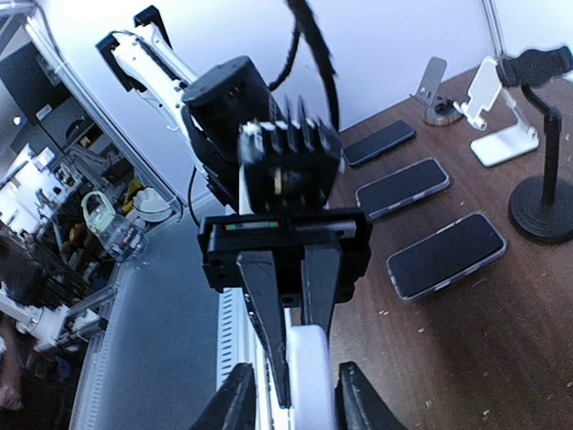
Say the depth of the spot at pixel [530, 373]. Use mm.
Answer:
204 millimetres.
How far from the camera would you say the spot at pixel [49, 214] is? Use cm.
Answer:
278.1 centimetres.
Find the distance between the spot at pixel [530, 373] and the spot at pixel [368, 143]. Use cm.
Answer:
49.5 centimetres.
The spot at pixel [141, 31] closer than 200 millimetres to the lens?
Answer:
No.
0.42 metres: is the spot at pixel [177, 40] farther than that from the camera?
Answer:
Yes.
